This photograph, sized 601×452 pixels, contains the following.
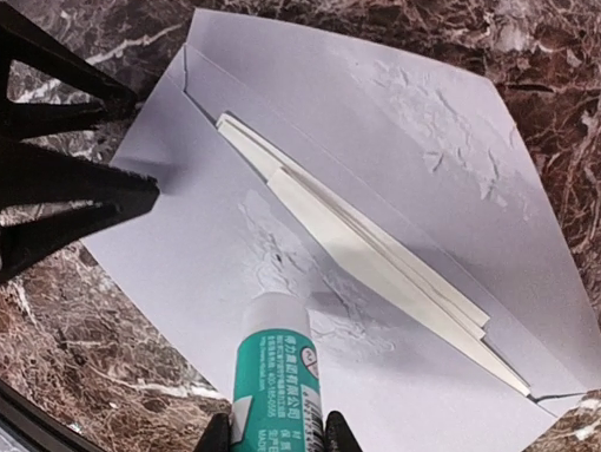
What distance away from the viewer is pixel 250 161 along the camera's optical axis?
146 mm

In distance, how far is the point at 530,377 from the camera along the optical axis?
0.426ft

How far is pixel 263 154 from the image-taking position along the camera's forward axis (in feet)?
0.472

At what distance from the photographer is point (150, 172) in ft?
0.555

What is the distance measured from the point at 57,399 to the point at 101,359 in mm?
67

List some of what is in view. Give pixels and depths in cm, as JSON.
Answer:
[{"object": "teal glue stick", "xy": [277, 393], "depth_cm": 8.7}]

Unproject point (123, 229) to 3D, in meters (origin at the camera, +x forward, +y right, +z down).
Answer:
(0.178, -0.083, 0.002)

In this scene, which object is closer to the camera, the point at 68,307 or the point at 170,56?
the point at 170,56

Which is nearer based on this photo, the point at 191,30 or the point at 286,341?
the point at 286,341

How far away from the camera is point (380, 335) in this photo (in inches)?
5.59

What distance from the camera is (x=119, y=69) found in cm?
17.1

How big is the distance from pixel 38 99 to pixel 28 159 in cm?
13.4

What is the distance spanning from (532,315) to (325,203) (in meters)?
0.086

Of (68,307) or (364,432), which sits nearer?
(364,432)

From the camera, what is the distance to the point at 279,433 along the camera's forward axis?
7.8 cm

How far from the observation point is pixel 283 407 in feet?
0.276

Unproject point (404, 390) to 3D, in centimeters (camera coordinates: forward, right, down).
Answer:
(14.2, 4.0, 6.2)

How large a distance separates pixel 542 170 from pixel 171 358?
176 millimetres
